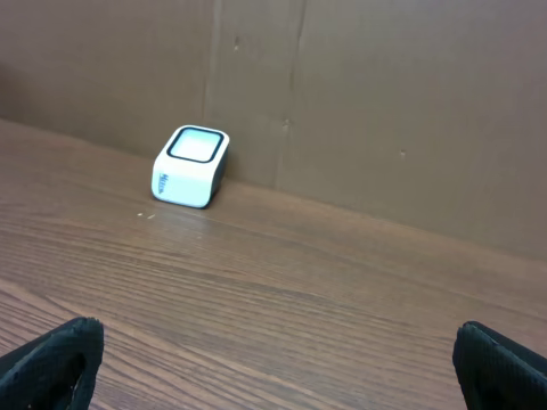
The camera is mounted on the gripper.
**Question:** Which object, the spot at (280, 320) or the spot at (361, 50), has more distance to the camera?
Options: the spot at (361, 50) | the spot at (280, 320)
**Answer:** the spot at (361, 50)

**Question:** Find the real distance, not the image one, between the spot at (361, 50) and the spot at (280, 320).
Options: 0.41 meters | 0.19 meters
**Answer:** 0.41 meters

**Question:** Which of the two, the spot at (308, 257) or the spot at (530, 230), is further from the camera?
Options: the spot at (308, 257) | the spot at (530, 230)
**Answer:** the spot at (530, 230)

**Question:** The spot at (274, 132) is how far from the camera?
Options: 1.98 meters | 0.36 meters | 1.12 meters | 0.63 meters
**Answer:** 0.63 meters

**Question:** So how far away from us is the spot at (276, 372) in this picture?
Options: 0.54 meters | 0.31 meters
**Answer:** 0.31 meters

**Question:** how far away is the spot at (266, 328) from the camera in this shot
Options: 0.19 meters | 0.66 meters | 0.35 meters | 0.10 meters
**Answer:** 0.35 meters

